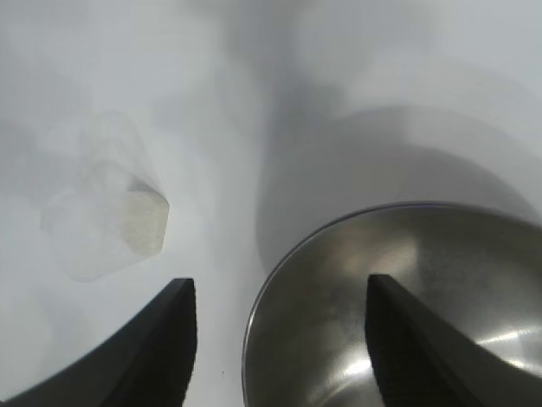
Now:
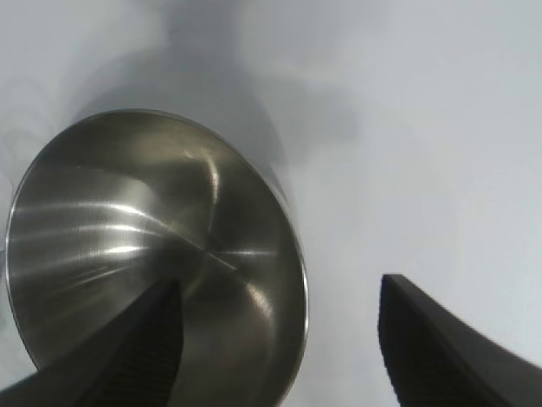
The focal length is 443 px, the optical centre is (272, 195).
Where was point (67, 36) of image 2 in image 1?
[155, 79]
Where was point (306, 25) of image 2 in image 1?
[397, 60]
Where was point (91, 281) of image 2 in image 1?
hidden
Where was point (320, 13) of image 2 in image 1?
[412, 47]
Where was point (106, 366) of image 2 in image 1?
on the gripper
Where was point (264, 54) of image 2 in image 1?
[351, 91]
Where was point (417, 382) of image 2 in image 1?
on the gripper
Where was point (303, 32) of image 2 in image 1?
[393, 67]
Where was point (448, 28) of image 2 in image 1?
out of view
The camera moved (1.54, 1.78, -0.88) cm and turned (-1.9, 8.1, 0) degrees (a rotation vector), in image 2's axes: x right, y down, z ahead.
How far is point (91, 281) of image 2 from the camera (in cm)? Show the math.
Same point in image 1: hidden, so can't triangulate
Depth by eye ≈ 29.3 cm
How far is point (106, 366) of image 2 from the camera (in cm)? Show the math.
Same point in image 1: it moves with the camera, so can't triangulate
Depth by eye ≈ 7.7 cm
